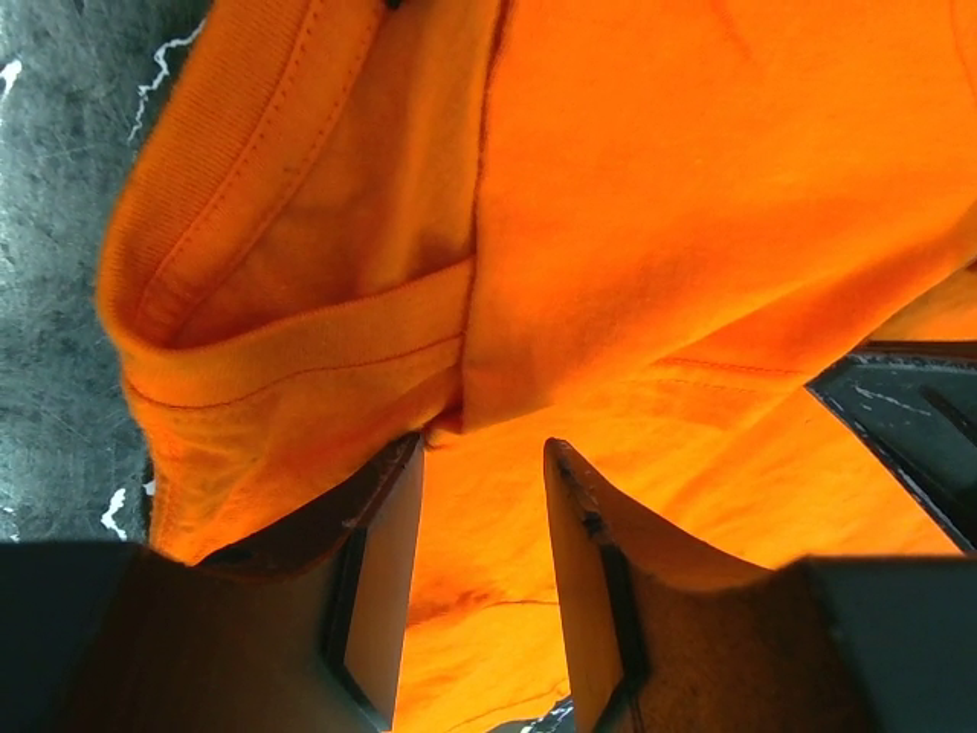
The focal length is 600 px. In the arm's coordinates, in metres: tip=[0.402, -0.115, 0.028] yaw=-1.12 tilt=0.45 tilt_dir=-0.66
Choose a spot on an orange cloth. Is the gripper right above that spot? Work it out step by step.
Orange cloth: at (493, 225)
Where the gripper would land: (474, 434)
Gap right in the image ≈ 0.005 m
Gap up in the image ≈ 0.056 m
Image right, in the arm's axes = (cos(yaw), sin(yaw)) = (cos(-1.12), sin(-1.12)) = (0.436, -0.900)
Image up, in the arm's axes = (-sin(yaw), cos(yaw)) = (0.900, 0.436)
Move = gap right * image right + gap up * image up = 0.005 * (0.436, -0.900) + 0.056 * (0.900, 0.436) = (0.053, 0.020) m
Target = tip + move = (0.402, -0.115) + (0.053, 0.020) = (0.455, -0.095) m
Distance to move = sqrt(0.053^2 + 0.020^2) = 0.057 m
Lined up (within 0.02 m)? 0.057 >= 0.02, so no
